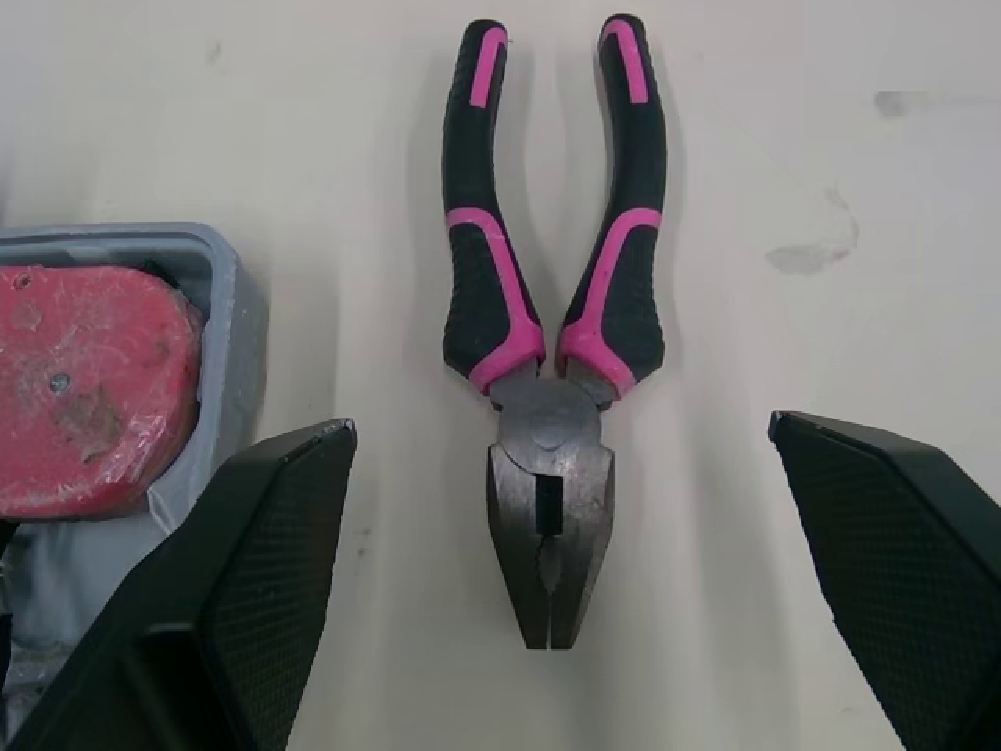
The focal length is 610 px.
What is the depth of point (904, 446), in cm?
7.5
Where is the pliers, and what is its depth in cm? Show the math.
Location: (551, 470)
Edge pixels: (444, 331), (660, 331)
Size in the image = 660 - 444 = 216 px
Real size ~ 5.0 cm
Depth = focal length * real size / size in the image = 610 * 5.0 / 216 = 14.1 cm
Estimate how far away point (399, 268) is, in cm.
16.6
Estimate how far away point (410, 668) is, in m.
0.134
